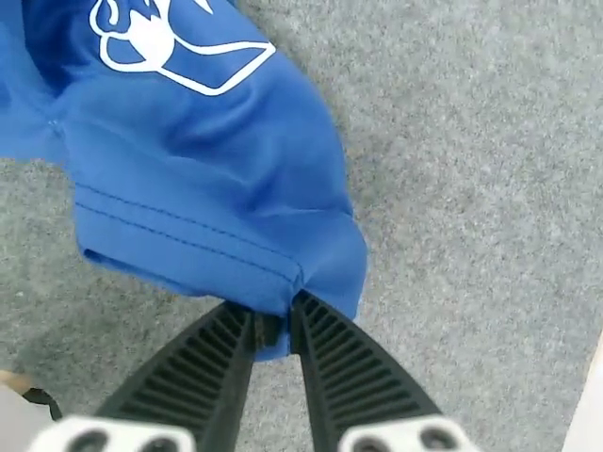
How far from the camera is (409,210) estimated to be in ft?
1.01

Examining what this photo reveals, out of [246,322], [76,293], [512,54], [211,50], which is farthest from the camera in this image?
[512,54]

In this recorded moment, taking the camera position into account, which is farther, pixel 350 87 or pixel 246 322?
pixel 350 87

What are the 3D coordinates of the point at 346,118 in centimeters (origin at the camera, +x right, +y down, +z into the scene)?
(2.4, -7.2, 28.1)

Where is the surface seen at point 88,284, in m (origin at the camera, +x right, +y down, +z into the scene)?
(-0.122, 0.032, 0.234)

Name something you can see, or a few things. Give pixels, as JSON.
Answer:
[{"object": "blue shirt", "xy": [197, 169]}]

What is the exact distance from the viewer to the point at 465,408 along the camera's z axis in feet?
1.16

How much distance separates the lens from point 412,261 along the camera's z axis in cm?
31.5

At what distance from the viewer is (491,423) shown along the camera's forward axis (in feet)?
1.20

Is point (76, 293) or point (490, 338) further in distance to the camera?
point (490, 338)

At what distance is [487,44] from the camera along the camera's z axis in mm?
320

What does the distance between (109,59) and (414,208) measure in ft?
0.70

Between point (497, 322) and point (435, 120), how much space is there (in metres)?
0.18

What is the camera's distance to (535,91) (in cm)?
34.3

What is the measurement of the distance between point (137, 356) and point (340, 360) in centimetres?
19.0

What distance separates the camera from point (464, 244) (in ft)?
1.09

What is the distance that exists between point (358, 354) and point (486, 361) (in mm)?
301

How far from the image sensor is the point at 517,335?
0.36 metres
